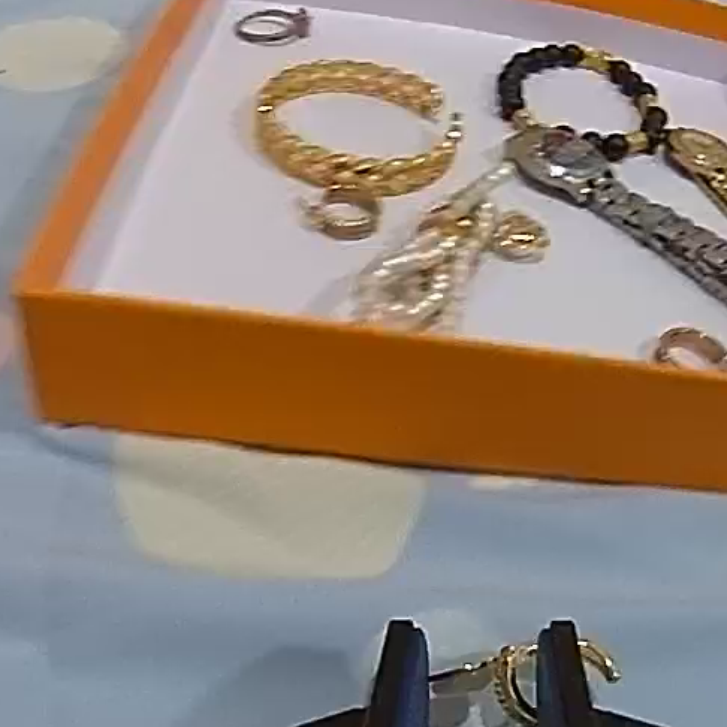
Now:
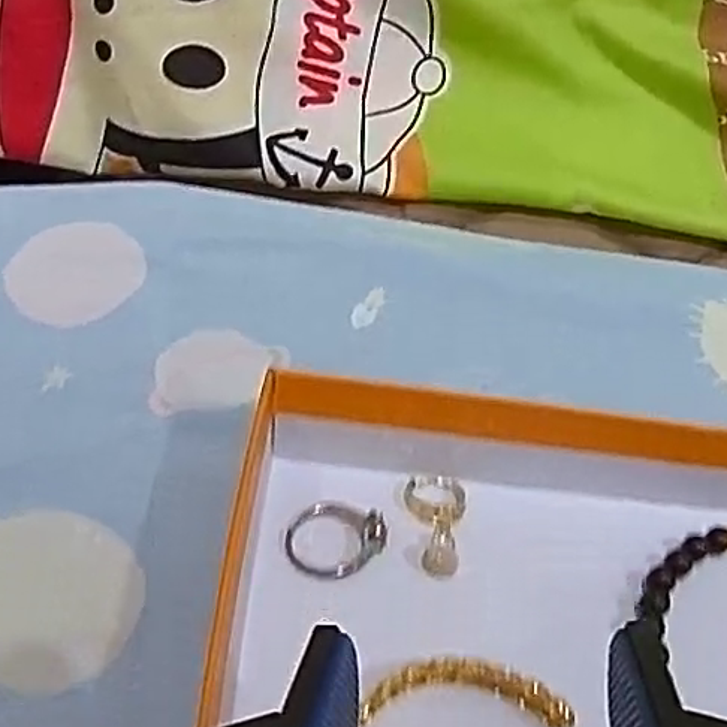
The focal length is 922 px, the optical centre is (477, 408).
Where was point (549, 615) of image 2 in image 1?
[432, 72]
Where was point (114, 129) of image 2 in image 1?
out of view
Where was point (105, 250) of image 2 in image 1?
out of view
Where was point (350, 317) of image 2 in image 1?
out of view
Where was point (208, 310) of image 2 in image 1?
out of view
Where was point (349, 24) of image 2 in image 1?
out of view
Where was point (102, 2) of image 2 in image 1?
out of view
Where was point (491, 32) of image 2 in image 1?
out of view
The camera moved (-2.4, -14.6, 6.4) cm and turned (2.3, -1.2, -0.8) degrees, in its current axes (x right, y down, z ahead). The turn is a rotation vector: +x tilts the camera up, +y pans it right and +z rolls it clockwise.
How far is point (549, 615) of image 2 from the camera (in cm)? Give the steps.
Same point in image 1: (432, 72)
Lens distortion: too large to triangulate
Depth by eye ≈ 22.0 cm
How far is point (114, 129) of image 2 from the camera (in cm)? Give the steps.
Same point in image 1: out of view, so can't triangulate
Depth by eye ≈ 33.8 cm
